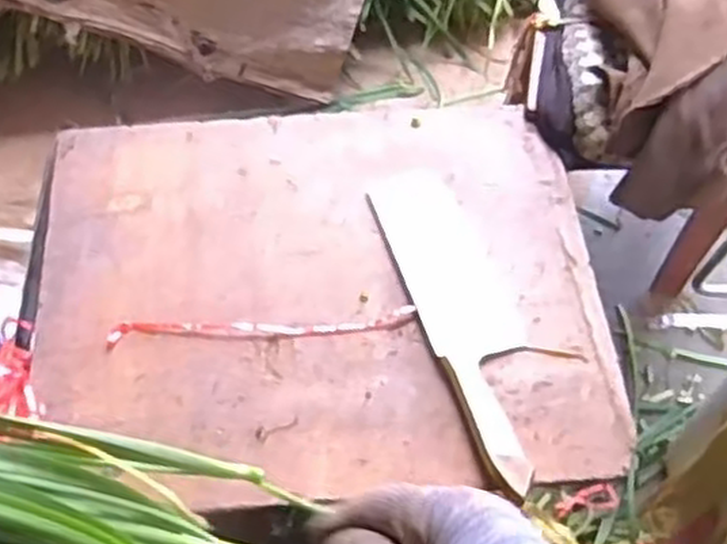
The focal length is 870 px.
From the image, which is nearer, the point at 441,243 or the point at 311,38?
the point at 441,243

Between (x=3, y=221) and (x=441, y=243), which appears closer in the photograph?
(x=441, y=243)

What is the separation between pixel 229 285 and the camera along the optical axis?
69.9 cm

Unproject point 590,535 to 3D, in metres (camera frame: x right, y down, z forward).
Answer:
(0.223, 0.258, 0.865)

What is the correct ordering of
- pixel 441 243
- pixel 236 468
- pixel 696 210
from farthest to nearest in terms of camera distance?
pixel 696 210, pixel 441 243, pixel 236 468

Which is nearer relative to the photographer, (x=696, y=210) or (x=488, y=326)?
(x=488, y=326)

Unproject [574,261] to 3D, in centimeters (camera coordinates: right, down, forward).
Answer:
(17.2, -0.9, 71.7)

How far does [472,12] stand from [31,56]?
57.6cm

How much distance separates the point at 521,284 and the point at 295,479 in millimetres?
239

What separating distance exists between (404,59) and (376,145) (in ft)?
1.420

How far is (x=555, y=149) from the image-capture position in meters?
0.781

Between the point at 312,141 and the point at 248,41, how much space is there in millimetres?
366

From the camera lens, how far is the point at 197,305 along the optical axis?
688 mm

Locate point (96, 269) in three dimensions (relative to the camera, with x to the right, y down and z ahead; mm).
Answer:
(-216, -2, 700)

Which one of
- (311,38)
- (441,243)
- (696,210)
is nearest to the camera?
(441,243)

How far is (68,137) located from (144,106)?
0.344 m

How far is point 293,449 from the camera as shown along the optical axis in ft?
2.057

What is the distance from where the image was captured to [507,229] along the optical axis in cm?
73.1

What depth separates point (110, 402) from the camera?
2.103 ft

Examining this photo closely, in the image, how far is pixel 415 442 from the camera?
634mm

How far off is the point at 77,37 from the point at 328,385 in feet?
1.974

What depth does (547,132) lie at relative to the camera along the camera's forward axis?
787mm

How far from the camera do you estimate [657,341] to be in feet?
3.237
